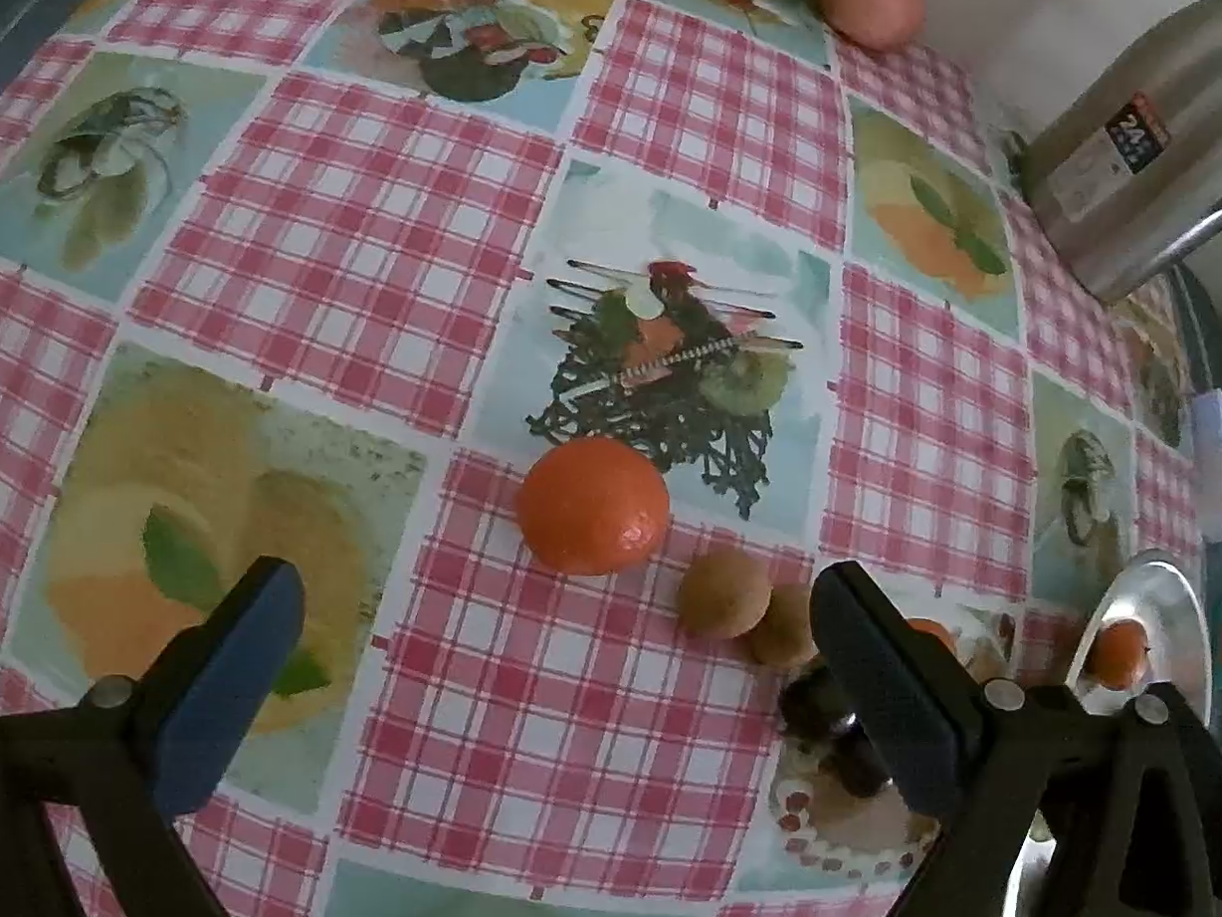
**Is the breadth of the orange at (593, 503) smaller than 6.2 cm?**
Yes.

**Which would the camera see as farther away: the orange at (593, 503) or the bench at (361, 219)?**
The bench.

